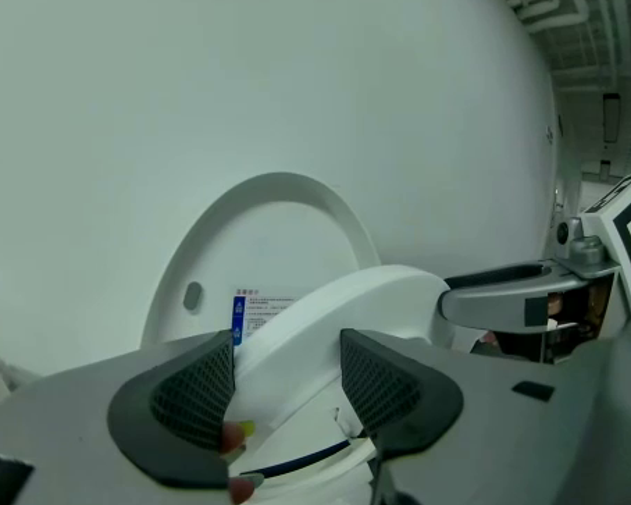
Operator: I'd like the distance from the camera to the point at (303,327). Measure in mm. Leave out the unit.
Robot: 99
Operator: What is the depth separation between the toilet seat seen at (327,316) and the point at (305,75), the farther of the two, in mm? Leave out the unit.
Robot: 216
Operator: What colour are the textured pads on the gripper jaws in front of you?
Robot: Black or dark grey
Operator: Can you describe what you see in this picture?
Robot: A gripper with dark textured pads is around a curved white piece that looks like a toilet seat, with a rounded white panel bearing a printed label behind it and a pale wall in the background.
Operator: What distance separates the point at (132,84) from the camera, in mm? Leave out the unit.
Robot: 203
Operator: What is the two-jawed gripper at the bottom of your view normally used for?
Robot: Grasping and holding objects
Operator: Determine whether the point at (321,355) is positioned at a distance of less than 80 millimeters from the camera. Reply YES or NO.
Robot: NO.
